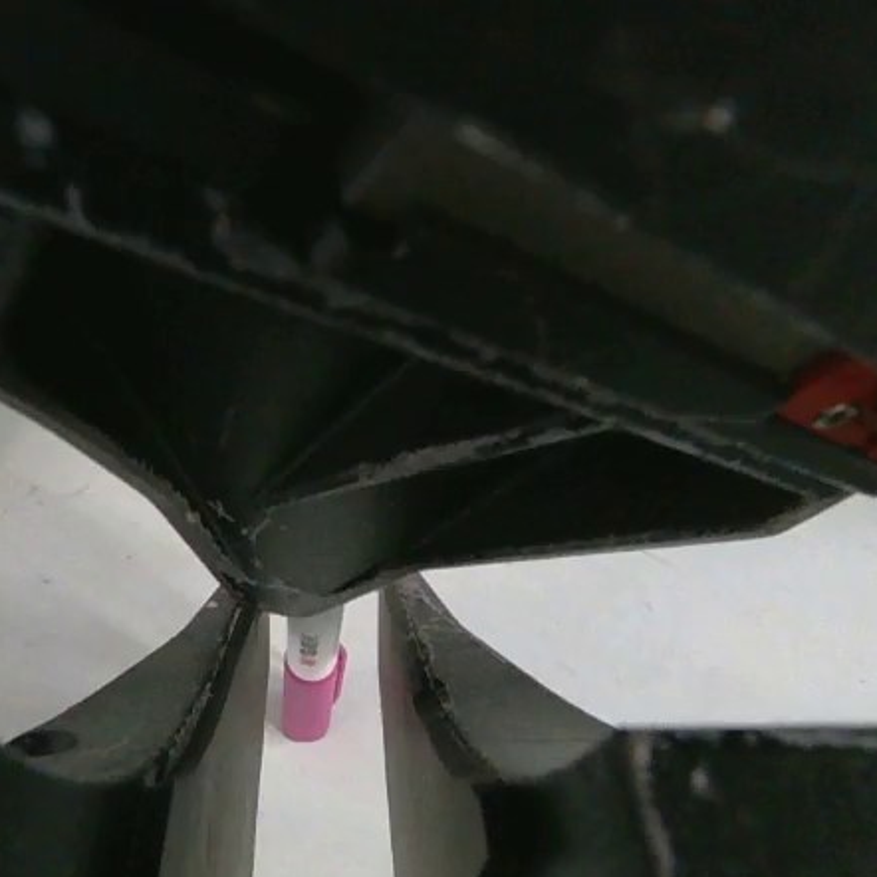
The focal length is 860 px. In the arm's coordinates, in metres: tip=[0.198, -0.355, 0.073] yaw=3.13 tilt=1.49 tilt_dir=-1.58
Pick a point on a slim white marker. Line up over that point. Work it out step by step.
Slim white marker: at (316, 637)
Going straight down, the gripper lands at: (334, 694)
Offset right in the image ≈ -0.002 m
Offset up in the image ≈ -0.007 m, ignoring height (the point only appears above the landing spot because of the viewpoint)
Image right, in the arm's axes = (cos(yaw), sin(yaw)) = (cos(3.13), sin(3.13)) = (-1.000, 0.012)
Image up, in the arm's axes = (-sin(yaw), cos(yaw)) = (-0.012, -1.000)
Move = offset right × image right + offset up × image up = -0.002 × (-1.000, 0.012) + (-0.007) × (-0.012, -1.000) = (0.002, 0.007) m
Target = tip + move = (0.198, -0.355) + (0.002, 0.007) = (0.200, -0.348) m
Length of the move = √(0.002² + 0.007²) = 0.007 m
Lined up before the move (within 0.02 m)? 0.007 < 0.02, so yes
